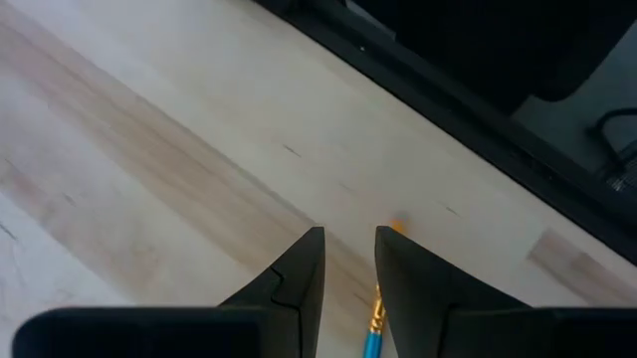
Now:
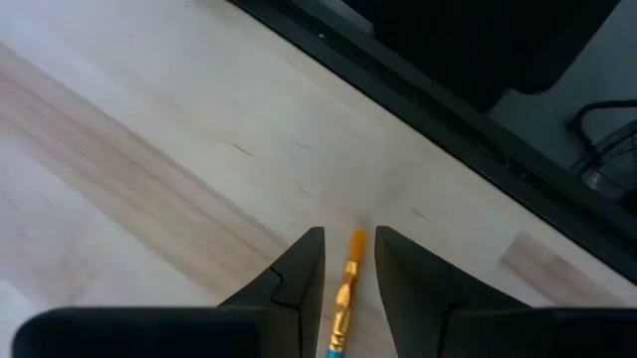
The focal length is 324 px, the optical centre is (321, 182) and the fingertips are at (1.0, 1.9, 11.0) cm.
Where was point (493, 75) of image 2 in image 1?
[517, 83]
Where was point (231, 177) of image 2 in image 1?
[281, 175]
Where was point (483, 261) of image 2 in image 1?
[510, 255]
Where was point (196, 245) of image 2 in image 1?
[249, 235]
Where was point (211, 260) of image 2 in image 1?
[263, 249]
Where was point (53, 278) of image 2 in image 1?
[126, 261]
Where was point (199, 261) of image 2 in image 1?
[252, 250]
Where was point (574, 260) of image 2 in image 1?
[600, 257]
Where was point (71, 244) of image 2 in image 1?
[138, 230]
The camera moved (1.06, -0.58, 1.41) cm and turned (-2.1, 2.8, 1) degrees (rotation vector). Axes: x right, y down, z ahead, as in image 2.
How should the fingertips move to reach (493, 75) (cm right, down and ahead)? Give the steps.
Match in image 1: (517, 83)
Lens distortion: small
Corrected for the turn = (517, 83) rotated by (2.1, -2.8, -1) degrees = (496, 70)
Parallax in y = 70 − 75 = -5 px, too small to triangulate
Estimated depth ≈ 12.1 cm
Right of the camera = (x − centre x) × depth / focal length = (493 − 321) × 12.1 / 324 = 6.4 cm
Down from the camera = (y − centre y) × depth / focal length = (75 − 182) × 12.1 / 324 = -4.0 cm
From the fingertips = (right, down, depth) − fingertips = (6.4, -4.0, 12.1) − (1.0, 1.9, 11.0) = (5.4, -5.9, 1.1) cm
Is that point where the fingertips would close? no
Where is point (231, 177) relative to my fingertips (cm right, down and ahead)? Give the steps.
Match in image 1: (281, 175)
Lens distortion: small
Corrected for the turn = (281, 175) rotated by (2.1, -2.8, -1) degrees = (265, 164)
Parallax in x = 265 − 231 = 34 px
Pixels from centre = 265 − 321 = -56 px
Depth = (focal length × move right − pixels from centre × move ahead) / parallax = (324 × 1.06 − (-56) × 1.41) / 34 = (343.44 − (-78.96)) / 34 = 422.4 / 34 = 12.4 cm
Right of the camera = (x − centre x) × depth / focal length = (231 − 321) × 12.4 / 324 = -3.4 cm
Down from the camera = (y − centre y) × depth / focal length = (177 − 182) × 12.4 / 324 = -0.2 cm
From the fingertips = (right, down, depth) − fingertips = (-3.4, -0.2, 12.4) − (1.0, 1.9, 11.0) = (-4.4, -2.1, 1.4) cm
Is that point where the fingertips would close? no
